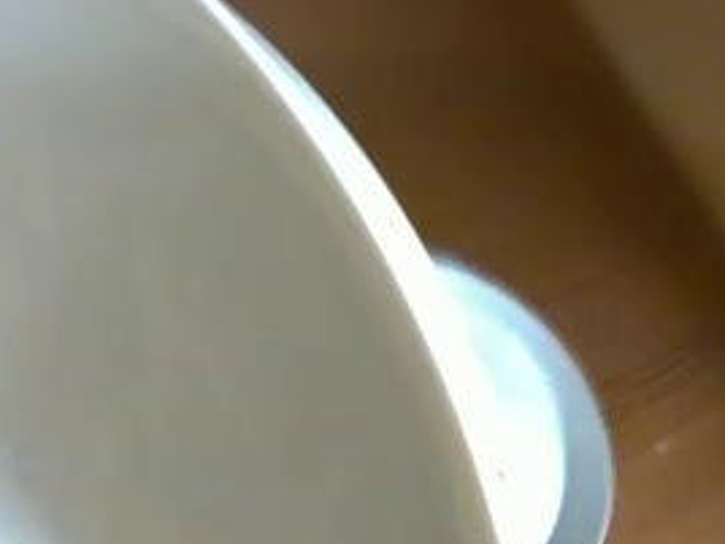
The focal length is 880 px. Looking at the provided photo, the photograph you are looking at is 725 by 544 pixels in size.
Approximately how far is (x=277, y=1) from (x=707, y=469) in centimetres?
38.9

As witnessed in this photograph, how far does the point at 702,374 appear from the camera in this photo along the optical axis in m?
0.558

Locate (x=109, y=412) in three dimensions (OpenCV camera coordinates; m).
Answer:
(-0.034, 0.020, 0.130)

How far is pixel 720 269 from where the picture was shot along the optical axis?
632mm

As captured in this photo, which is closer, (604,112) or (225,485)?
(225,485)

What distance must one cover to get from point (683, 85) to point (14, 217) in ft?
2.049

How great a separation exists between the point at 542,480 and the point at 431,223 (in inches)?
6.42

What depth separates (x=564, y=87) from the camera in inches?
25.70

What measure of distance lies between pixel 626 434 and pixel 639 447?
0.038ft

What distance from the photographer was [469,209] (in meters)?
0.537

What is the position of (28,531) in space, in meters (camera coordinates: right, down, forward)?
(-0.049, 0.039, 0.140)

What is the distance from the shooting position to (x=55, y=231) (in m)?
0.127

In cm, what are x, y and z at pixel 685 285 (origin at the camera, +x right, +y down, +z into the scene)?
(23.2, 0.9, 60.1)

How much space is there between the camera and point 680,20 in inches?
25.75

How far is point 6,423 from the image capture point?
138 mm

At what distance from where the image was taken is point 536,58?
0.658 metres

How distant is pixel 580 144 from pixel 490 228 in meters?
0.135

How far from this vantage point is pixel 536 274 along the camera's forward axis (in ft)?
1.757

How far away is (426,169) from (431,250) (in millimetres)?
60
